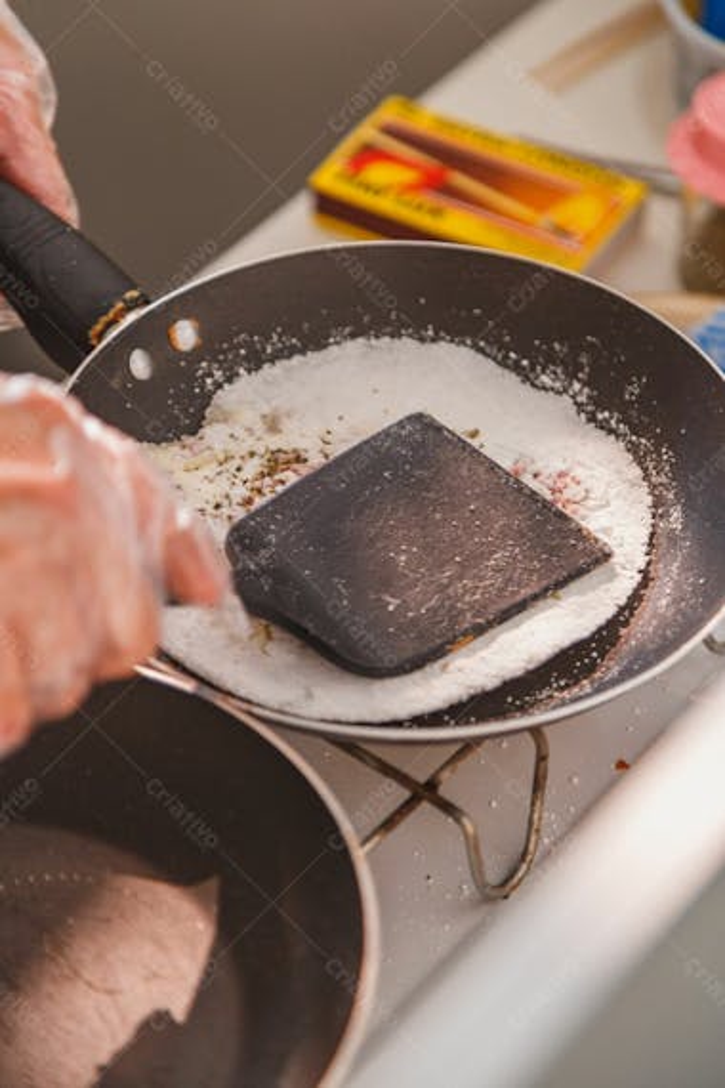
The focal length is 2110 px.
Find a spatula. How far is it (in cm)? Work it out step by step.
Location: (403, 550)
Edge pixels: (235, 569), (601, 543)
Size in pixels = √((601 - 235)² + (569 - 543)²) = 367 px
Actual size ≈ 10.3 cm
Depth = focal length · actual size / size in pixels = 2110 · 10.3 / 367 = 59.2 cm
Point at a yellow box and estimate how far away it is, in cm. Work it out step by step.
Location: (470, 189)
Edge pixels: (321, 167), (634, 212)
Size in pixels = √((634 - 321)² + (212 - 167)²) = 316 px
Actual size ≈ 11.7 cm
Depth = focal length · actual size / size in pixels = 2110 · 11.7 / 316 = 78.1 cm
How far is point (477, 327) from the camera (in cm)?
67.0
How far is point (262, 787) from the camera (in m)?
0.55
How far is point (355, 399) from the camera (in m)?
0.66
